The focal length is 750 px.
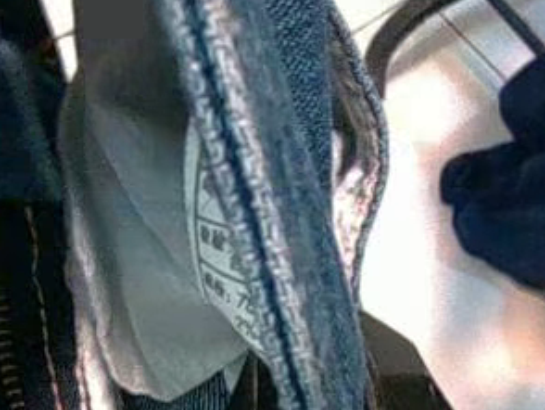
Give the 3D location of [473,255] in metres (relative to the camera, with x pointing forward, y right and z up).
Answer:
(0.739, 0.198, -0.050)

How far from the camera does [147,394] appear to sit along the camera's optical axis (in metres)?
0.123

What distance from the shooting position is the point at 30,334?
0.437ft

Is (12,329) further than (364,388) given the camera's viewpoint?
Yes

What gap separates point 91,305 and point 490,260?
0.652 metres

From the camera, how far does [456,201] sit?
749 mm

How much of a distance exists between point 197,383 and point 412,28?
31.91 inches

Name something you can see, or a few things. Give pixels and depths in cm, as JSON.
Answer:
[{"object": "open zip", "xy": [10, 358], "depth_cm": 13.2}]

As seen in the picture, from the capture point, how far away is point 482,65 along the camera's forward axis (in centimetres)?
82.0

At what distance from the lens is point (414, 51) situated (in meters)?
0.851

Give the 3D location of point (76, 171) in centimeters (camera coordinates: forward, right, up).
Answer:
(11.6, -3.0, 0.5)

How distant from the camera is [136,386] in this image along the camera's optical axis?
122 millimetres

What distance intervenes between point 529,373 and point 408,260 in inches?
6.00

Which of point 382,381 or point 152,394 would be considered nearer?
point 382,381

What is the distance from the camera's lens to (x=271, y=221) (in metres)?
0.059

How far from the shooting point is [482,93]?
803 millimetres
